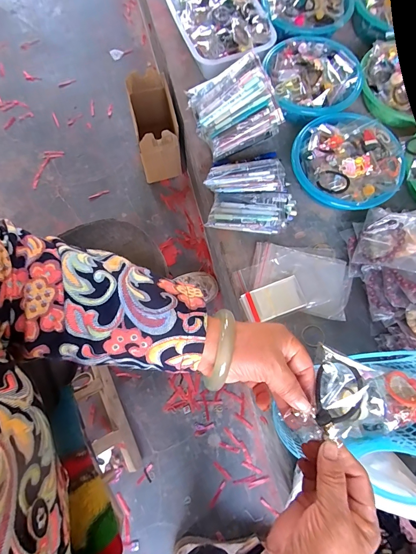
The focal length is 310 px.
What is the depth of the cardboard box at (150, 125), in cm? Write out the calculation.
Edges: (147, 68), (170, 179)
Real span ≈ 31.8 cm
Apparent span = √((170 − 147)² + (179 − 68)²) = 113 px
Distance from the camera = focal length × real span / apparent span = 310 × 31.8 / 113 = 87.2 cm
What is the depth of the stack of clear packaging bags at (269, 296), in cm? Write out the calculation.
Edges: (244, 311), (301, 290)
Real span ≈ 12.2 cm
Apparent span = √((301 − 244)² + (311 − 290)²) = 61 px
Distance from the camera = focal length × real span / apparent span = 310 × 12.2 / 61 = 62.0 cm
